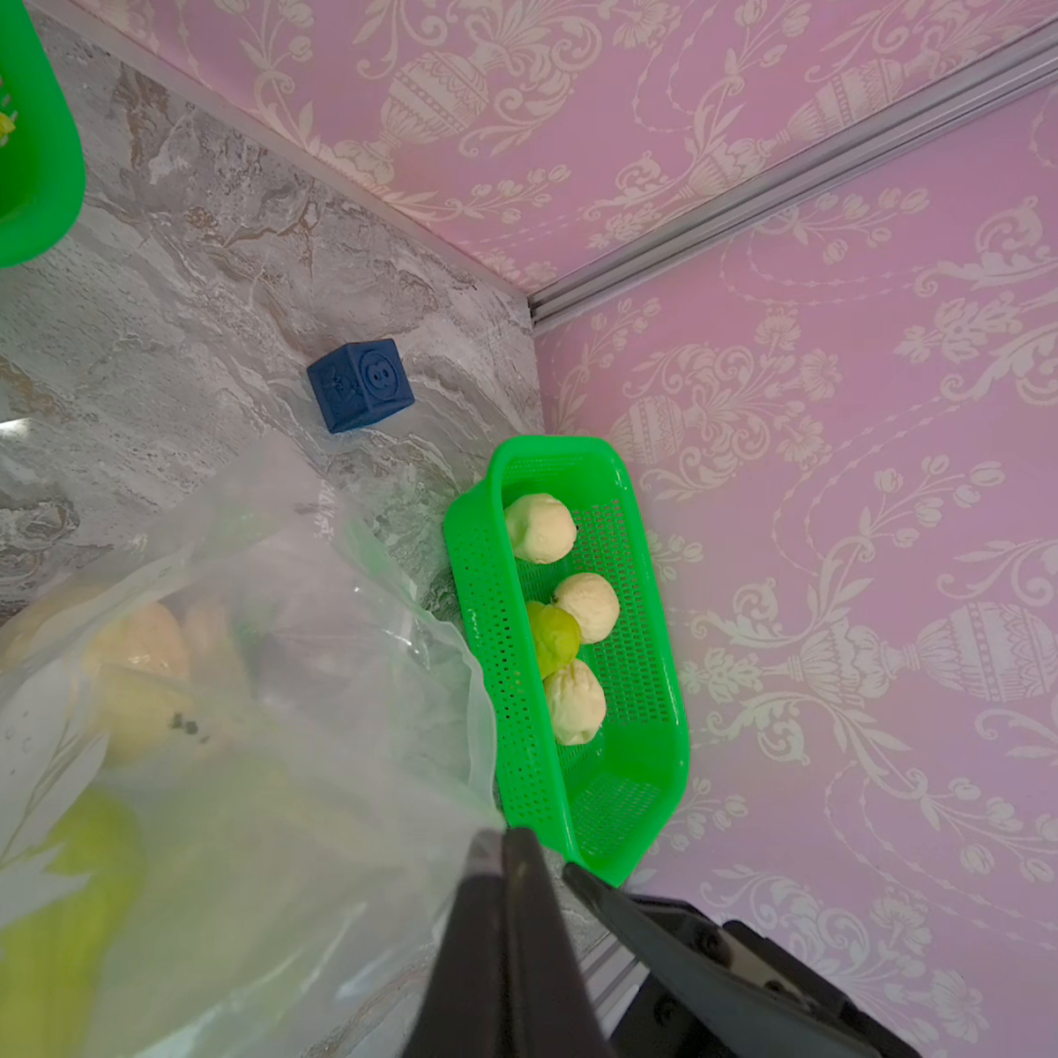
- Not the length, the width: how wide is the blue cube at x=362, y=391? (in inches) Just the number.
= 2.9
